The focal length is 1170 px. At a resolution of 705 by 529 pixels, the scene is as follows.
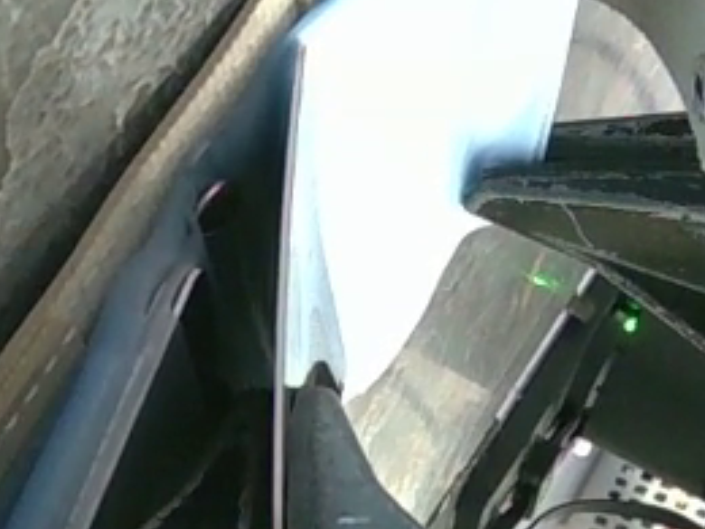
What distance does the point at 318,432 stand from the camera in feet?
0.391

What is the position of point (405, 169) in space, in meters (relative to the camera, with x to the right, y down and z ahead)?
(0.008, -0.014, 0.174)

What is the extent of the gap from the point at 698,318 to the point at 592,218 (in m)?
0.035

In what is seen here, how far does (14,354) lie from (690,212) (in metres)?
0.114

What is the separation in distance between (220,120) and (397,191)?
59 mm

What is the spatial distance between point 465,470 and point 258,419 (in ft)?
0.863

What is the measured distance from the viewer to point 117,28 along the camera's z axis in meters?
0.101

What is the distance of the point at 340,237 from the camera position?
169 mm

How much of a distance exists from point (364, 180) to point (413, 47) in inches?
0.85

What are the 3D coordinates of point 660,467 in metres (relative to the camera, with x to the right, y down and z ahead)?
(0.110, 0.073, 0.429)

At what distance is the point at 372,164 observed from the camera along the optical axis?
164mm

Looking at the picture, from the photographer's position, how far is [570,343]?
1.396ft

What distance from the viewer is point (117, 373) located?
11.9 centimetres

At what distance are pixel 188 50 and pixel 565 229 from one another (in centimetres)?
10.5

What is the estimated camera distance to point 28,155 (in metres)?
0.097

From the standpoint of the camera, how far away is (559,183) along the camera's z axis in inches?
7.54

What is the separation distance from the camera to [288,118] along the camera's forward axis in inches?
5.24

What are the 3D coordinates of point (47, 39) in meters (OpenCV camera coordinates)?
(-0.025, -0.018, 0.093)

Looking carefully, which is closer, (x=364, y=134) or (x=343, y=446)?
(x=343, y=446)
